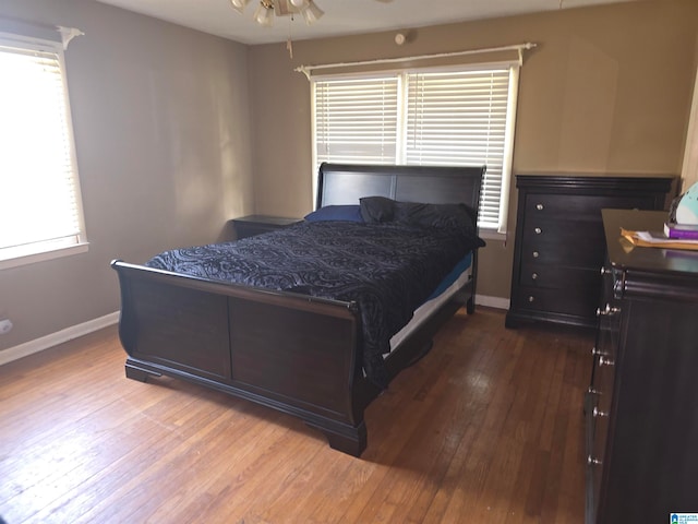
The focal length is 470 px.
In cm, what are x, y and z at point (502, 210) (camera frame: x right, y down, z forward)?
(132, -45, 407)

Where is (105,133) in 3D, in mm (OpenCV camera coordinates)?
(-1849, -972, 3580)

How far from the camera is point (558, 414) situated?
8.32ft

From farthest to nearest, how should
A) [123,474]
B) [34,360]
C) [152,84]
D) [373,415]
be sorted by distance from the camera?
1. [152,84]
2. [34,360]
3. [373,415]
4. [123,474]

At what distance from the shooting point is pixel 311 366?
7.33 ft

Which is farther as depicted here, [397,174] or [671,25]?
[397,174]

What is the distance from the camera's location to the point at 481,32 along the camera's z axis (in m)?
3.84

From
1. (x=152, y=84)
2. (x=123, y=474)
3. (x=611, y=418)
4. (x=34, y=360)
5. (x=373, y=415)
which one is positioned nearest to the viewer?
(x=611, y=418)

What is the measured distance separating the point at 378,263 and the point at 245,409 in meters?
1.09

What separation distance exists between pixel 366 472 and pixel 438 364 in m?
1.17

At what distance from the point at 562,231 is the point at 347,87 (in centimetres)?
240

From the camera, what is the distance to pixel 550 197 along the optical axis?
11.2ft

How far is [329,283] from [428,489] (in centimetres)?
101

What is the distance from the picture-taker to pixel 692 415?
1223 millimetres

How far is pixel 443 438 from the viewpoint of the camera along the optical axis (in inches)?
92.1

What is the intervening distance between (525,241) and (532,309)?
0.53 meters

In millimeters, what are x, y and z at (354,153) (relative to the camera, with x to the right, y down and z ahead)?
(59, -1071, 4656)

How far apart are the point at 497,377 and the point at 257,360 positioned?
59.7 inches

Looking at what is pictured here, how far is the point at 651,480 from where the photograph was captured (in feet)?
4.24

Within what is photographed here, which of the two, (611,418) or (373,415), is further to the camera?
(373,415)

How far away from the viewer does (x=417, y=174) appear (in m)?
4.18

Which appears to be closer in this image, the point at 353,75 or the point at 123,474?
the point at 123,474

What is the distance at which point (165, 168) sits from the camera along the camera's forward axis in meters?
4.13
